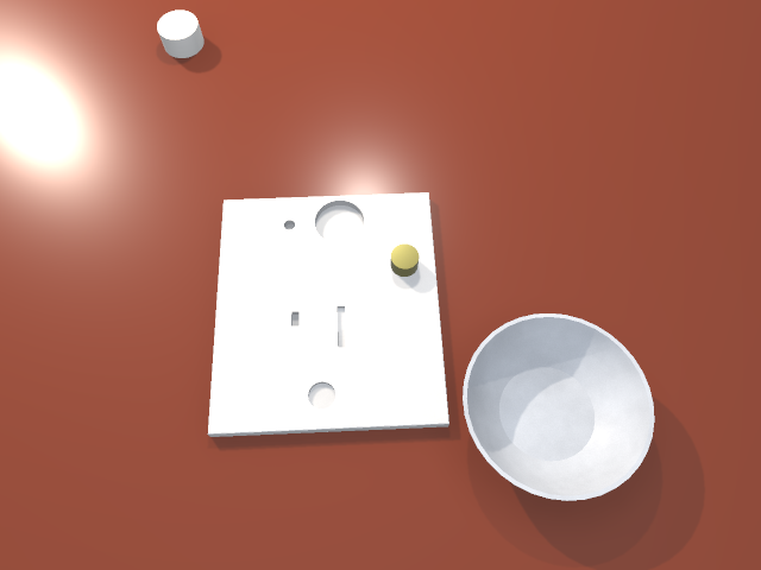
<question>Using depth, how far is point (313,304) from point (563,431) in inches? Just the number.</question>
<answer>8.3</answer>
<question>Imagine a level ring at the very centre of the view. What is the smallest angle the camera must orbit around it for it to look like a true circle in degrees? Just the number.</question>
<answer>25</answer>
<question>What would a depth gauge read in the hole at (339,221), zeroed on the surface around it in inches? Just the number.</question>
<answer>0.3</answer>
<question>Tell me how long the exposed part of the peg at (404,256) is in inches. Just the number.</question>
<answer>0.6</answer>
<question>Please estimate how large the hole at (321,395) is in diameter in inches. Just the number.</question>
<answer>0.8</answer>
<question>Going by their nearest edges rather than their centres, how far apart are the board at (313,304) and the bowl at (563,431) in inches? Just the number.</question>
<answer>0.8</answer>
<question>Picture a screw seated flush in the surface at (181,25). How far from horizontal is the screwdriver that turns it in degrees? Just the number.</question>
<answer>90</answer>
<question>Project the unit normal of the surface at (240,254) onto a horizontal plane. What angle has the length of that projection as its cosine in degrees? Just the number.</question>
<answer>90</answer>
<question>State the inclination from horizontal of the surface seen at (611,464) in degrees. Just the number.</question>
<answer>53</answer>
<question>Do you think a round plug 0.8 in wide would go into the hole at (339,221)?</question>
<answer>Yes</answer>
